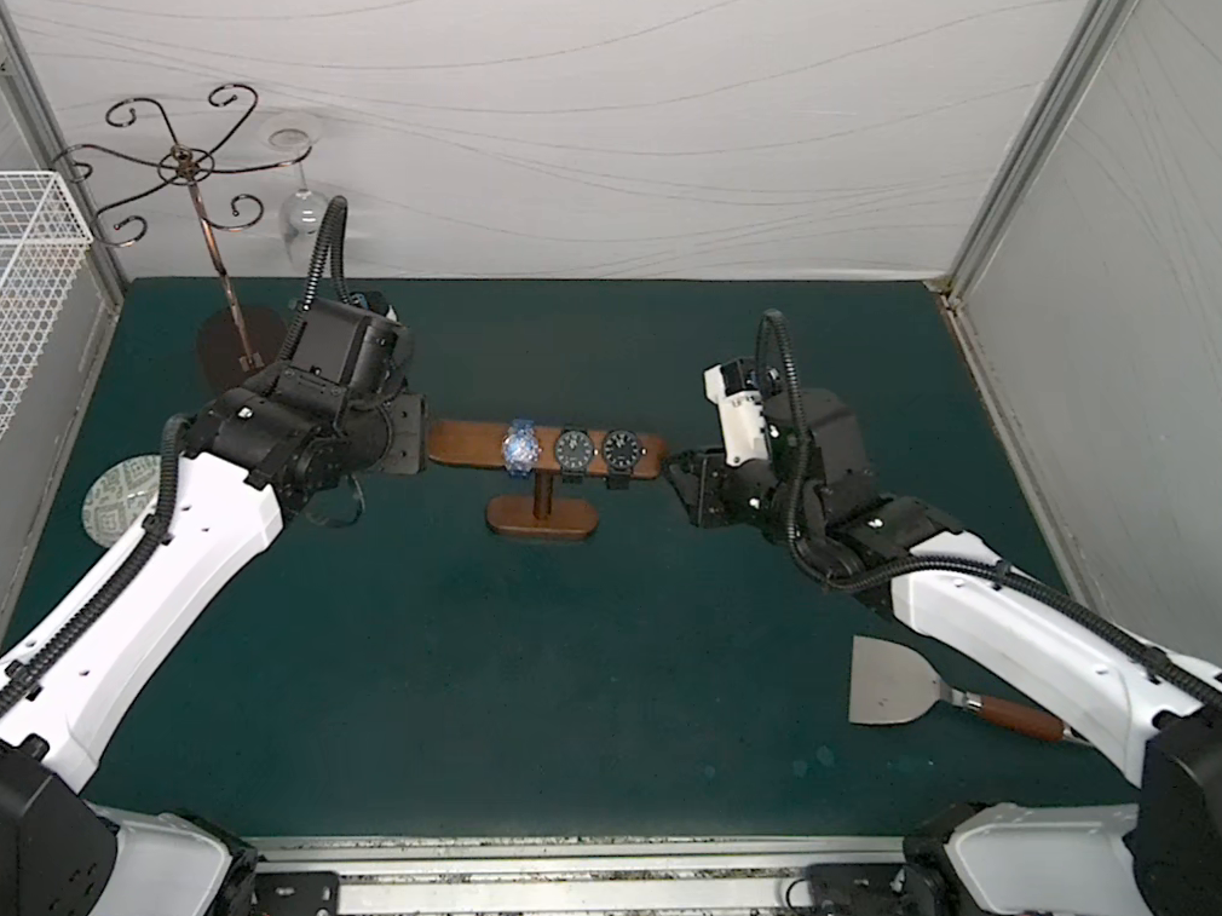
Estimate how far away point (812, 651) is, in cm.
91.0
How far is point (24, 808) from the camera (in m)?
0.388
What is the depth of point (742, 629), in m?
0.923
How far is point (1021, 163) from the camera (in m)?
1.096
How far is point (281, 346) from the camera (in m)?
1.149
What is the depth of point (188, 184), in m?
0.910
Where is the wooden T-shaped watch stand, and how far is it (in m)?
(451, 442), 0.888 m
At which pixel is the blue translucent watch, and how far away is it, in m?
(520, 449), 0.871 m
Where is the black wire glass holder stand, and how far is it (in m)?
(246, 349), 1.113 m
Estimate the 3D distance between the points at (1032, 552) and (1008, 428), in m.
0.207
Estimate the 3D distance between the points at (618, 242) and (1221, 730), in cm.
86.9
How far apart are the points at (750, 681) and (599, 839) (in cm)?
21.3
